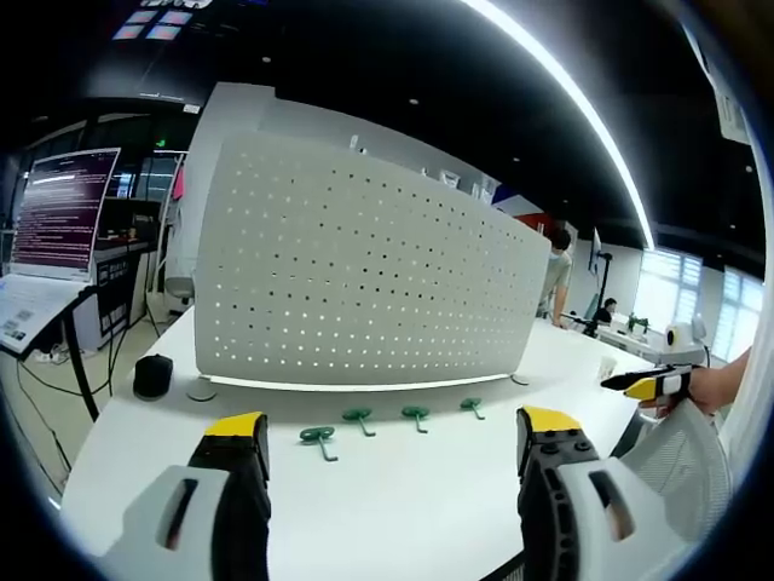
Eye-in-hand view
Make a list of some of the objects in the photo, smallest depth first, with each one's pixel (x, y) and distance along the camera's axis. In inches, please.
- green hook: [318, 435]; 10.7 in
- green hook: [354, 414]; 13.2 in
- white pegboard: [318, 264]; 13.5 in
- green hook: [417, 413]; 14.6 in
- gray mesh chair: [182, 288]; 54.6 in
- computer monitor: [595, 248]; 62.9 in

